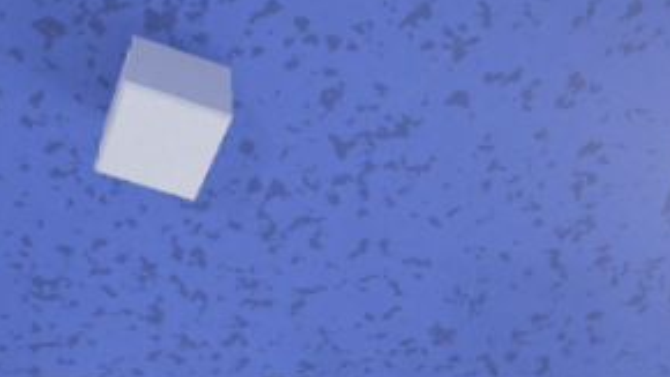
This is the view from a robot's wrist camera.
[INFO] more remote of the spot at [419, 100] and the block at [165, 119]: spot at [419, 100]
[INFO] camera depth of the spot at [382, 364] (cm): 34.7
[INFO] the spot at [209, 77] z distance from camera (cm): 22.4
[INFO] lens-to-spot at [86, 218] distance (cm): 26.7
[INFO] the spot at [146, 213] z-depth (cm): 27.0
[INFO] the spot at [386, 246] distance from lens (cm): 30.0
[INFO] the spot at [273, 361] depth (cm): 33.6
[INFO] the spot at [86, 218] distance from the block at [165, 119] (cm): 8.7
